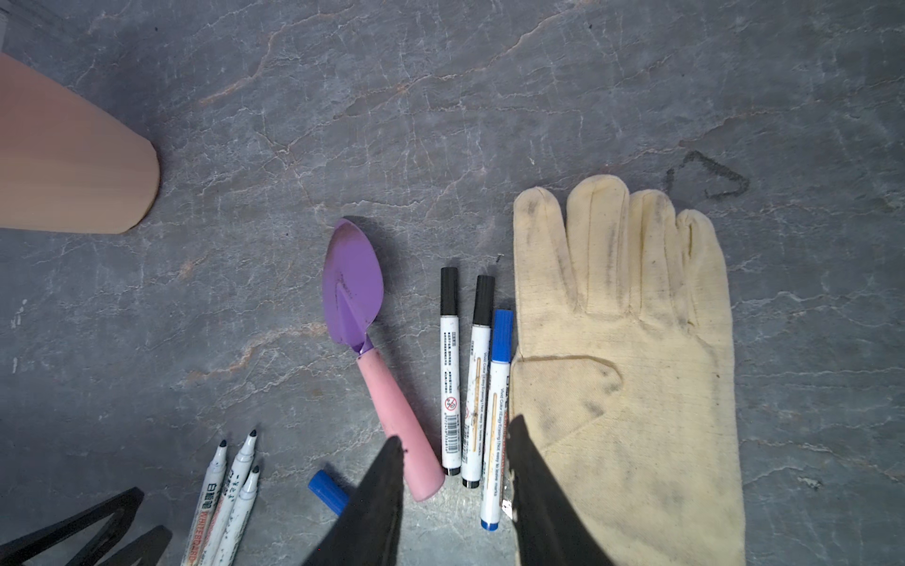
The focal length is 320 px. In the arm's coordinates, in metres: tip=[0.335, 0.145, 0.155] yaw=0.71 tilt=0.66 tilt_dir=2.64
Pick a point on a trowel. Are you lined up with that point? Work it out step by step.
Trowel: at (391, 407)
Spot straight below the gripper: (503, 379)
Error right in the picture: about -0.077 m
Error up in the picture: about -0.019 m
Picture right, in the arm's axes = (cos(yaw), sin(yaw)) = (cos(0.71), sin(0.71)) = (0.758, 0.652)
Picture up, in the arm's axes = (-sin(yaw), cos(yaw)) = (-0.652, 0.758)
Move = error right * picture right + error up * picture up = -0.077 * (0.758, 0.652) + (-0.019) * (-0.652, 0.758) = (-0.046, -0.065) m
New position = tip + move = (0.335, 0.145) + (-0.046, -0.065) = (0.289, 0.080) m
Distance to move = sqrt((-0.046)^2 + (-0.065)^2) = 0.080 m
Lined up (within 0.02 m)? 0.080 >= 0.02, so no
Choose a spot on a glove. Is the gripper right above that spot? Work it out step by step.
Glove: at (622, 367)
Spot straight below the gripper: (503, 379)
Error right in the picture: about 0.076 m
Error up in the picture: about 0.010 m
Picture right, in the arm's axes = (cos(yaw), sin(yaw)) = (cos(0.71), sin(0.71)) = (0.758, 0.652)
Picture up, in the arm's axes = (-sin(yaw), cos(yaw)) = (-0.652, 0.758)
Move = error right * picture right + error up * picture up = 0.076 * (0.758, 0.652) + 0.010 * (-0.652, 0.758) = (0.051, 0.057) m
New position = tip + move = (0.335, 0.145) + (0.051, 0.057) = (0.386, 0.202) m
Distance to move = sqrt(0.051^2 + 0.057^2) = 0.076 m
Lined up (within 0.02 m)? 0.076 >= 0.02, so no
